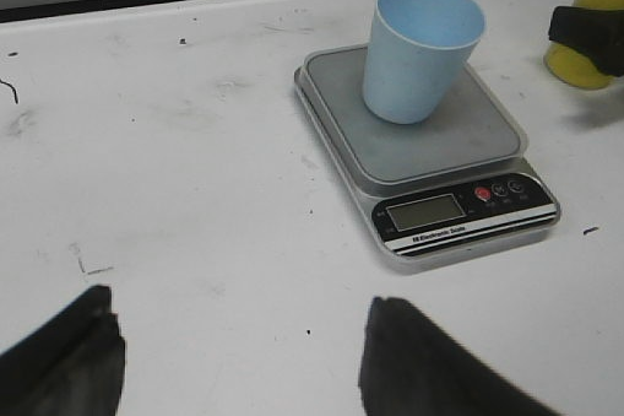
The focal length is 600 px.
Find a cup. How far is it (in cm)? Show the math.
Location: (428, 25)
Edges: (369, 42), (463, 63)
Size in the image = √((463 - 369)² + (63 - 42)²) = 96 px
Real size ≈ 6.5 cm
Depth = focal length × real size / size in the image = 600 × 6.5 / 96 = 40.6 cm
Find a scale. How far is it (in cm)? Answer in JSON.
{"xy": [444, 188], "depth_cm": 44.3}
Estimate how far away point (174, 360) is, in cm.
36.9
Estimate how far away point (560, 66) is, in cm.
56.1
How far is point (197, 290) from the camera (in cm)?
40.0
